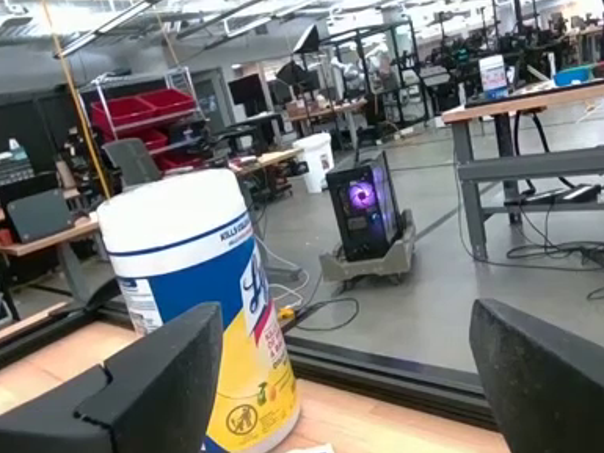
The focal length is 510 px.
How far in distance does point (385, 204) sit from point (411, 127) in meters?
2.50

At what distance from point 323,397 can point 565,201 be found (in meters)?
2.46

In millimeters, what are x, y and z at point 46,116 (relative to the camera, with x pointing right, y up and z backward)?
(-1921, 825, -3781)

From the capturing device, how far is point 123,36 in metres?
4.41

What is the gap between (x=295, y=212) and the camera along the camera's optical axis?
4251mm

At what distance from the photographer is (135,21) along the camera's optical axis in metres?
4.44

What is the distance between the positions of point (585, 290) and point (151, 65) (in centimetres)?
389.5

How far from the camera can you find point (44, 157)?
376.0cm

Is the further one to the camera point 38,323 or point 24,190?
point 24,190

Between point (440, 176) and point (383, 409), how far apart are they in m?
4.01

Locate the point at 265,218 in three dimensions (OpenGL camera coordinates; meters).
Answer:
(-0.308, 0.066, -4.334)

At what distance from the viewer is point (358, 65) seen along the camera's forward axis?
16.177 ft

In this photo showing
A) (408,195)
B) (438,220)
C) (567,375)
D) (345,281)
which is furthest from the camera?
(408,195)

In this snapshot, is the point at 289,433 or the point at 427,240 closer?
the point at 289,433

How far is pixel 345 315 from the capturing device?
8.001 feet

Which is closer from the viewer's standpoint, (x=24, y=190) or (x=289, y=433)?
(x=289, y=433)

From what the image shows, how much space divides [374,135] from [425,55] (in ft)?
2.98

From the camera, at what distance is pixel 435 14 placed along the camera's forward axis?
4.93 meters

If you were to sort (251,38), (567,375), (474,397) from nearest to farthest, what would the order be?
(567,375), (474,397), (251,38)

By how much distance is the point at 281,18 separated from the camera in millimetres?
5002

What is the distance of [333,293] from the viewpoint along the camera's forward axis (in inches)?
106.71

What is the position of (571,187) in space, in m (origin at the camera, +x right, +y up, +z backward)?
(1.425, 0.207, -2.695)

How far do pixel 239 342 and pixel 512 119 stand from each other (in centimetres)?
261.4
